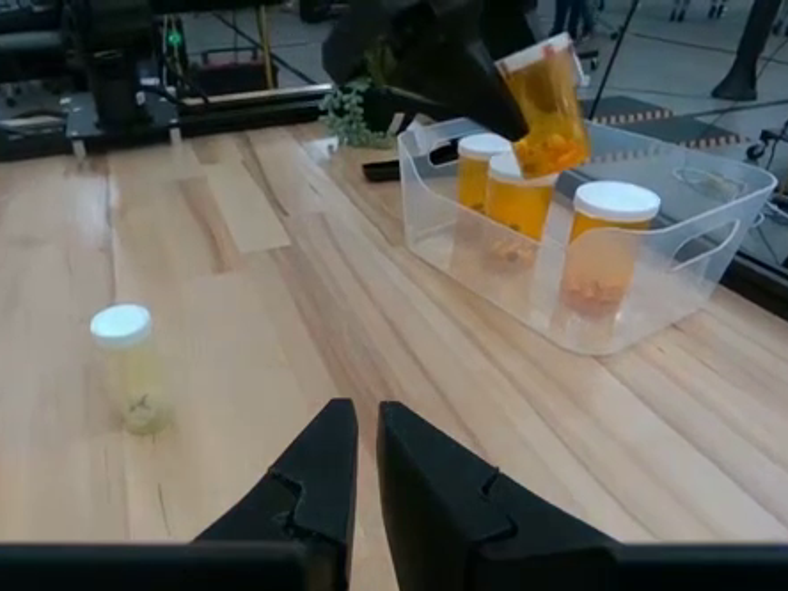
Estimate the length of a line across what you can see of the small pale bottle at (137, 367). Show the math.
Physical span: about 2.5 cm
Edge pixels: (106, 375), (160, 363)
Span in pixels = sqrt((160 - 106)^2 + (375 - 363)^2) = 55 px
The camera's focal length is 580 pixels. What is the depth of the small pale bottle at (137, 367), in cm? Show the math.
Distance from the camera = focal length * physical span / span in pixels = 580 * 2.5 / 55 = 26.4 cm
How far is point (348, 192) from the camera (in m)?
0.544
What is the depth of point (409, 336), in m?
0.355
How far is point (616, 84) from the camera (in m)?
3.880
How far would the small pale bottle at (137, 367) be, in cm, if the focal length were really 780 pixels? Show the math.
Distance from the camera = focal length * physical span / span in pixels = 780 * 2.5 / 55 = 35.5 cm
